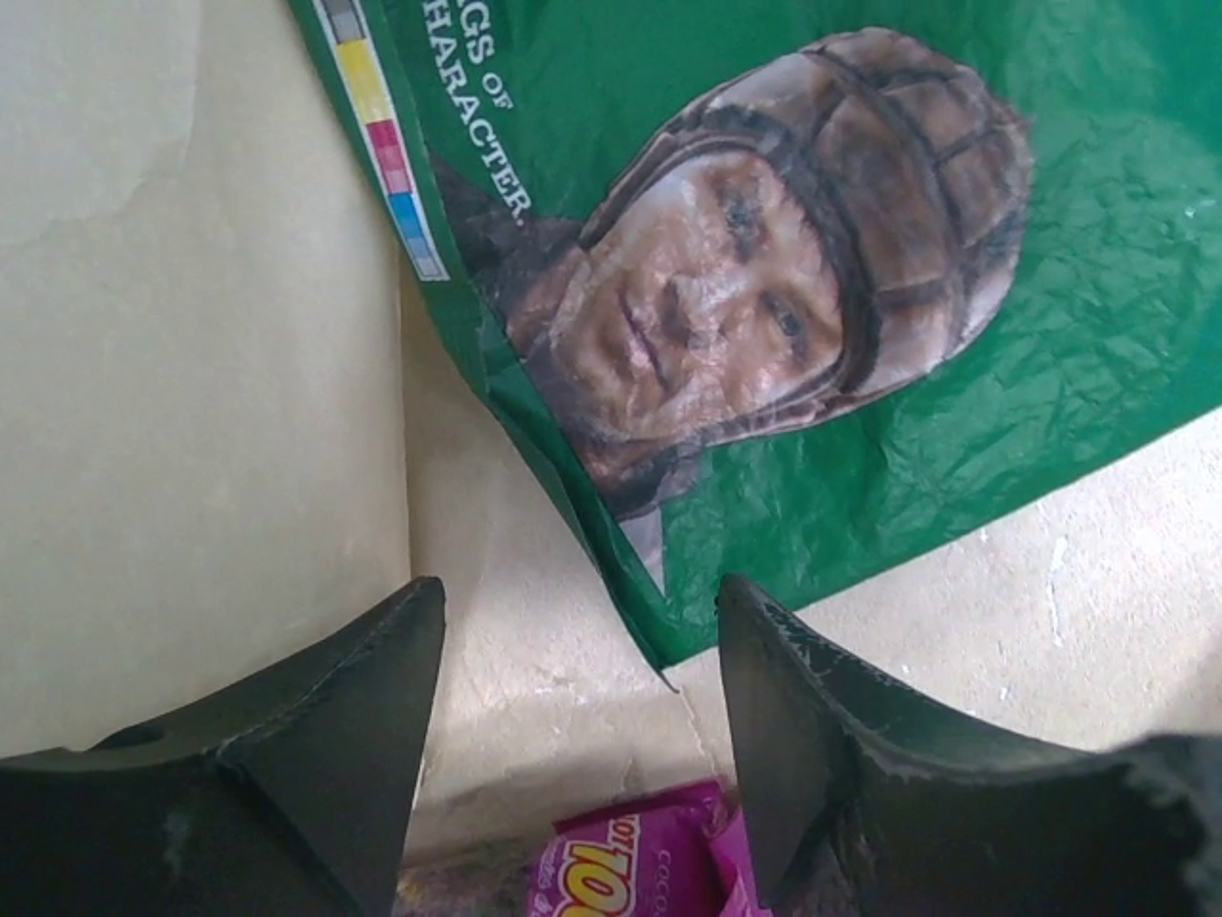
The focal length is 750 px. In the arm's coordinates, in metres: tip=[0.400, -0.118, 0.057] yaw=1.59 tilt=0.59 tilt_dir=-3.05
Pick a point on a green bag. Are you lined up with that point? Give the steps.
Green bag: pixel (804, 281)
Going straight down, the gripper lands at: (590, 540)
Gap right in the picture: about 0.048 m
Gap up in the picture: about 0.060 m
Picture right, in the arm's axes = (cos(yaw), sin(yaw)) = (cos(1.59), sin(1.59)) = (-0.019, 1.000)
Picture up, in the arm's axes = (-sin(yaw), cos(yaw)) = (-1.000, -0.019)
Move = gap right * picture right + gap up * picture up = 0.048 * (-0.019, 1.000) + 0.060 * (-1.000, -0.019) = (-0.061, 0.047) m
New position = tip + move = (0.400, -0.118) + (-0.061, 0.047) = (0.339, -0.071) m
Length of the move = sqrt((-0.061)^2 + 0.047^2) = 0.077 m
Lined up (within 0.02 m)? 0.077 >= 0.02, so no
